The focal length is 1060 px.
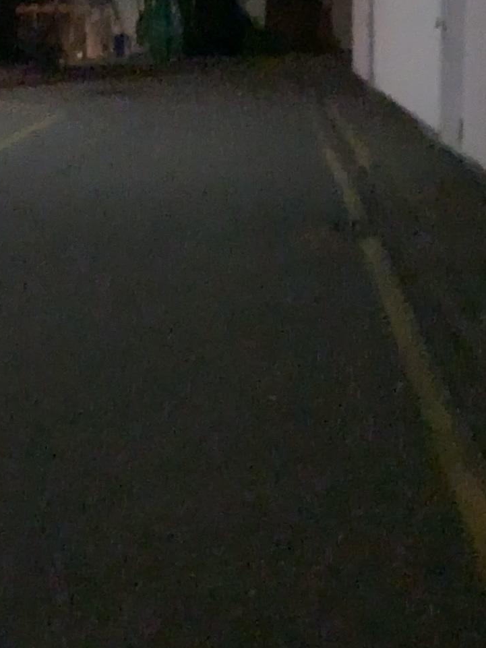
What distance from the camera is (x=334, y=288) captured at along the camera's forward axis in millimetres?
4910

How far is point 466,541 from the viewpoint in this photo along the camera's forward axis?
9.12 feet

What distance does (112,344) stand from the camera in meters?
4.29

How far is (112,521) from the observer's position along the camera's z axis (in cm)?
292

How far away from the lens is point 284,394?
149 inches

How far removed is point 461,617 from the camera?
248cm

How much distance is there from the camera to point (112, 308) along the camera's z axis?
186 inches

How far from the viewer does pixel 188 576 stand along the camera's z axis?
265 centimetres

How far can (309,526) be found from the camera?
290cm
